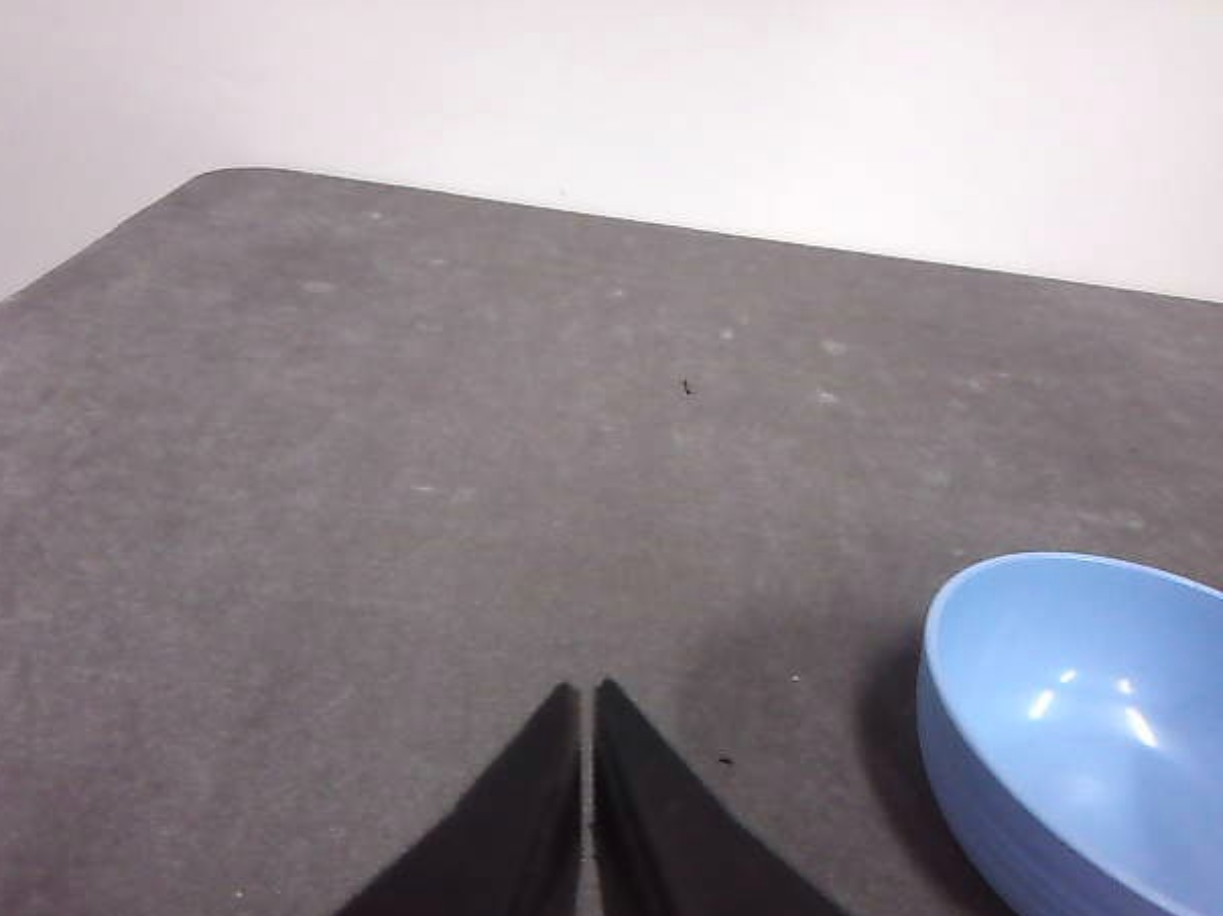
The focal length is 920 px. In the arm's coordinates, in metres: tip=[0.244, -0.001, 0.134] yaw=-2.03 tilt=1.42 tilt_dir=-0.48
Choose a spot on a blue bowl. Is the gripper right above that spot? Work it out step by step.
Blue bowl: at (1083, 750)
Going straight down, the gripper lands: below the image
Gap right in the image ≈ 0.165 m
Gap up in the image ≈ 0.116 m
Image right, in the arm's axes = (cos(yaw), sin(yaw)) = (cos(-2.03), sin(-2.03)) = (-0.443, -0.896)
Image up, in the arm's axes = (-sin(yaw), cos(yaw)) = (0.896, -0.443)
Move = gap right × image right + gap up × image up = 0.165 × (-0.443, -0.896) + 0.116 × (0.896, -0.443) = (0.031, -0.199) m
New position = tip + move = (0.244, -0.001) + (0.031, -0.199) = (0.275, -0.200) m
Distance to move = √(0.031² + (-0.199)²) = 0.201 m
Lined up (within 0.02 m)? 0.201 ≥ 0.02, so no
